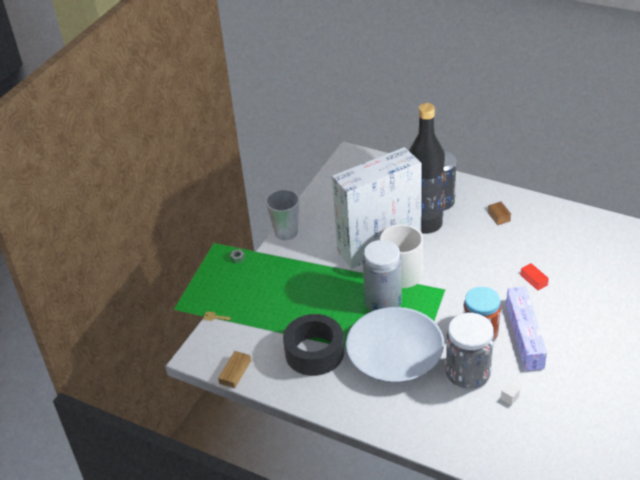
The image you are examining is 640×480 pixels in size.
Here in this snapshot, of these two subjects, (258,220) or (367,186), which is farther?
(258,220)

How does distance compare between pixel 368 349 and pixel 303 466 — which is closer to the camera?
pixel 368 349

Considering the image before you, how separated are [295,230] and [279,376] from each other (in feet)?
1.258

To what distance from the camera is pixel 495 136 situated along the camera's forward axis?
357.6cm

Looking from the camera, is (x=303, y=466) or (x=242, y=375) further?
(x=303, y=466)

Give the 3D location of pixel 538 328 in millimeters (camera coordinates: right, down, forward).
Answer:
(406, 164, 1865)

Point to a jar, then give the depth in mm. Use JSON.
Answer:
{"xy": [469, 351], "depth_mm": 1757}

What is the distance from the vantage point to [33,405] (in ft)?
9.229

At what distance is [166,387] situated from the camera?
102.52 inches

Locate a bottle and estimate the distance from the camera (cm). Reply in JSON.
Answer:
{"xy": [430, 170], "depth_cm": 202.1}

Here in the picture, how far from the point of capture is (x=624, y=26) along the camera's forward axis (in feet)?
13.287

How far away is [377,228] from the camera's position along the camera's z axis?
6.686 feet

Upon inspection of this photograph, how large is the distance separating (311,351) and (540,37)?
2.565 m

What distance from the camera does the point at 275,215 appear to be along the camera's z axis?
2.096 metres

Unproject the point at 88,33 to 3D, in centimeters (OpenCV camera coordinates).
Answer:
(-44.6, -39.8, 193.5)

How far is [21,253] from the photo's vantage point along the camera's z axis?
6.331 feet

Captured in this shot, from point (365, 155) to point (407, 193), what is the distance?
1.154ft

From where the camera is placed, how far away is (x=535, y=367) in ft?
6.060

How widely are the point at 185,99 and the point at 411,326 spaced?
78.3 centimetres
